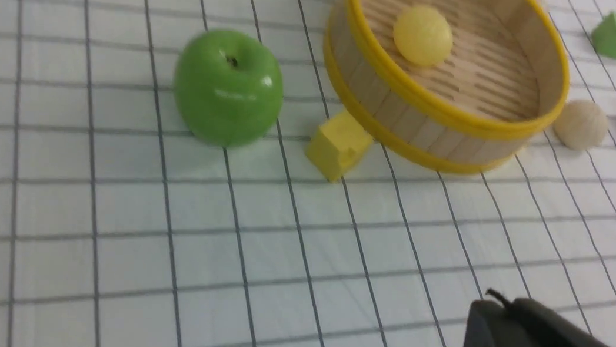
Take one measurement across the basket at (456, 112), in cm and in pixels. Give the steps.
Real size ≈ 21.0 cm
Opposite edges: (331, 81), (568, 81)
Size in the image = 568 - 331 = 237 px
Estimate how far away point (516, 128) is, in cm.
41.5
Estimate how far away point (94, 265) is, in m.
0.337
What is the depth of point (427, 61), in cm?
46.5
